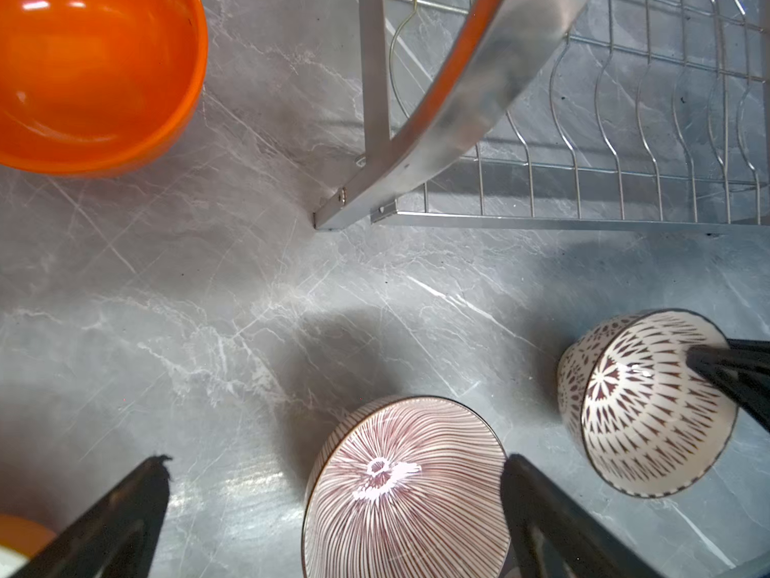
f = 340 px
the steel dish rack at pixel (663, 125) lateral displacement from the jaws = Right: 291 mm
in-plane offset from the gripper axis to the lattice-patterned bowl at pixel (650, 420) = Right: 224 mm; down: 108 mm
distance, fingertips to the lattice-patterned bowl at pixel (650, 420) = 274 mm
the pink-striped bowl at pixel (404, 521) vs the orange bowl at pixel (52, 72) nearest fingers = The pink-striped bowl
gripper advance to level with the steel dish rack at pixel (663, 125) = 269 mm
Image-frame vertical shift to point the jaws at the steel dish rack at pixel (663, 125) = Up
